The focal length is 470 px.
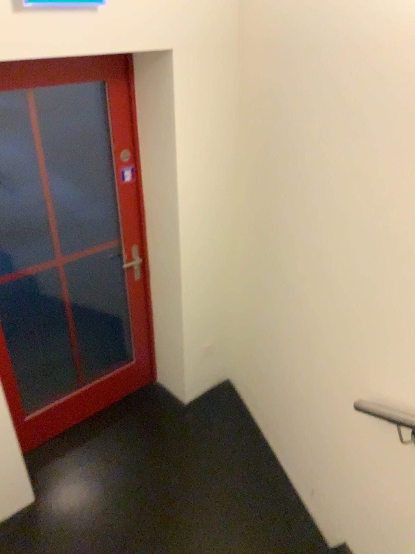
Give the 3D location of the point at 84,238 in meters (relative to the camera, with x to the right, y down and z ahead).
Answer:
(-0.97, -0.26, 3.67)

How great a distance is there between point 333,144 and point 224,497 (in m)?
1.87

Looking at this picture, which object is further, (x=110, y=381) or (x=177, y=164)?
(x=110, y=381)

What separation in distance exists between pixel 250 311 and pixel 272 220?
71 centimetres

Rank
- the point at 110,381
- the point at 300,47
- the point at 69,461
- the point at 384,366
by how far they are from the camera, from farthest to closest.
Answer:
1. the point at 110,381
2. the point at 69,461
3. the point at 300,47
4. the point at 384,366

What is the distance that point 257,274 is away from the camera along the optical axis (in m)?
2.54

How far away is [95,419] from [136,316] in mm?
704

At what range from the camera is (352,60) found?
1479 millimetres

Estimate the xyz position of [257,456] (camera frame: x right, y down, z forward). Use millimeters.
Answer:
(293, 1075, 2697)

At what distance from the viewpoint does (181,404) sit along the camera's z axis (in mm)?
3066

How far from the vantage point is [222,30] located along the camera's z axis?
2162 millimetres

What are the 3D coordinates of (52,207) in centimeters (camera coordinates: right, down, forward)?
(-118, -48, 356)

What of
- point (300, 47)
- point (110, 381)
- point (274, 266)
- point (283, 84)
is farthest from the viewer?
point (110, 381)

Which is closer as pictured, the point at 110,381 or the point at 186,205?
the point at 186,205

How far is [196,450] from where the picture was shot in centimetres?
275

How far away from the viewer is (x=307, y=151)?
1.83 metres

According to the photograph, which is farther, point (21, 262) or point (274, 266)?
point (21, 262)

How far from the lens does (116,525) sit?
2.31 meters

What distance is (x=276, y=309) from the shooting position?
2334 millimetres

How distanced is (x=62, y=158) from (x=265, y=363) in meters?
2.07

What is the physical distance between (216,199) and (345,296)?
41.6 inches

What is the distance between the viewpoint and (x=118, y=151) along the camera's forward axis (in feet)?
7.95

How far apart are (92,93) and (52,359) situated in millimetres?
1928
